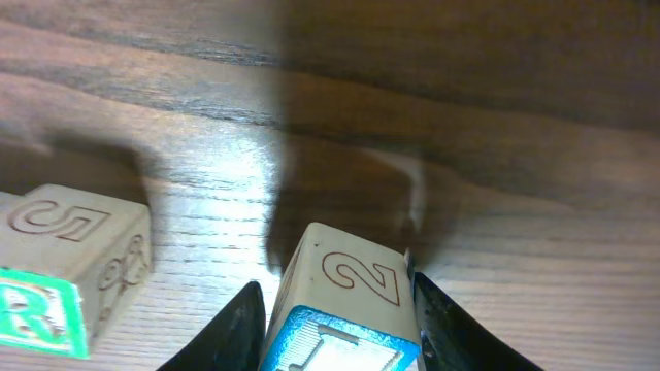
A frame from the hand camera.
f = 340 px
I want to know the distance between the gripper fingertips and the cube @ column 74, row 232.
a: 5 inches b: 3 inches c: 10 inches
b: 3 inches
